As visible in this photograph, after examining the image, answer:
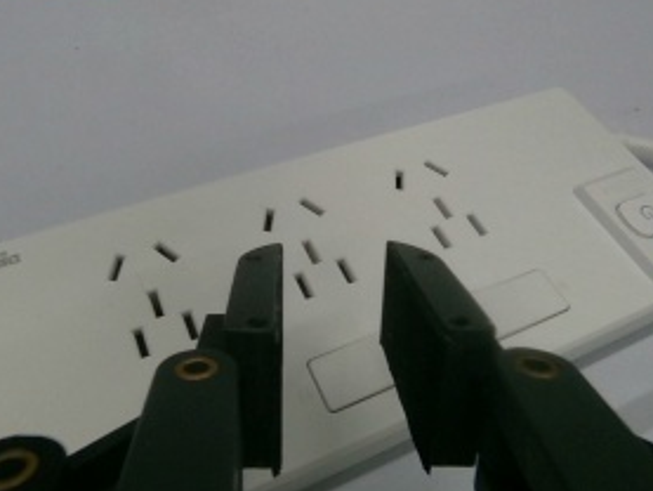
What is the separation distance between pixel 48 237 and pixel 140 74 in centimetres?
10.3

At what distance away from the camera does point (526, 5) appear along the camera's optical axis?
273 mm

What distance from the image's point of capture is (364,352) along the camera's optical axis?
5.02 inches

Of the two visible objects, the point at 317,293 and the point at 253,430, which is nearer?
the point at 253,430

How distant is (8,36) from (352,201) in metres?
0.18

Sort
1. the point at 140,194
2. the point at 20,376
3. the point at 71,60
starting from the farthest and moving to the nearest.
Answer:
the point at 71,60, the point at 140,194, the point at 20,376

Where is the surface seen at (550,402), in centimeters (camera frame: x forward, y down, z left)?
(6.5, 1.9, -2.8)

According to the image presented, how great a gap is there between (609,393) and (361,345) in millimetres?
84

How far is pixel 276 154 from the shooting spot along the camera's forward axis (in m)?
0.20

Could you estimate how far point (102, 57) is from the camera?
0.696 ft

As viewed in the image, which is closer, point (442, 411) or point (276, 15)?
point (442, 411)

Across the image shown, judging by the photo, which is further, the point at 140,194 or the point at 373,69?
the point at 373,69

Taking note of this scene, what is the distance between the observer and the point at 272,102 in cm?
21.0

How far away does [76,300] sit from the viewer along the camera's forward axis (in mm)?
125

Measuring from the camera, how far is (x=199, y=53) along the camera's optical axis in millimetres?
222

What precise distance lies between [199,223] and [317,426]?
6.4cm

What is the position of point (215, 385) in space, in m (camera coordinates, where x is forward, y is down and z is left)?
(0.067, 0.019, 0.015)

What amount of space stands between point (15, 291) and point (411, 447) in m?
0.11

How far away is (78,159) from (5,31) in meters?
0.09

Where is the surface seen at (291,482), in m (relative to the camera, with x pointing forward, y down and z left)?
(0.113, 0.053, 0.008)

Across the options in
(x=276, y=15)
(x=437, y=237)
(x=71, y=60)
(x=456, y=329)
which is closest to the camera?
(x=456, y=329)

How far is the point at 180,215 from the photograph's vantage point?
0.14m

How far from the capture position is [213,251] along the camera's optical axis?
13.9cm
